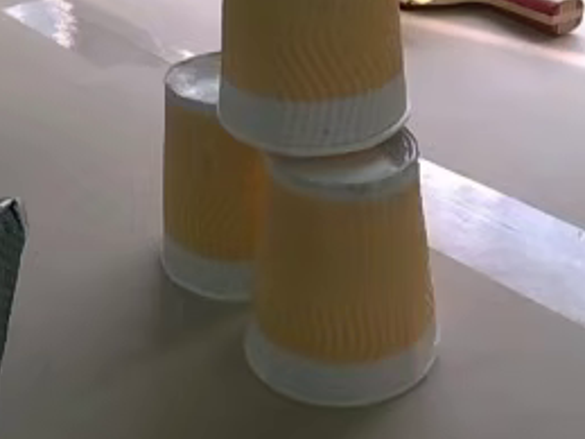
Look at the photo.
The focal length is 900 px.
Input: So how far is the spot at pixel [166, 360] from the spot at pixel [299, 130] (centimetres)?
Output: 11.1 cm
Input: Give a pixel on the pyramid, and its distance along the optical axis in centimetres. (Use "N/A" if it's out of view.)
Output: [301, 182], 28.3 cm
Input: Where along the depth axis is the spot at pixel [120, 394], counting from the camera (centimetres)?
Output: 32.0 cm
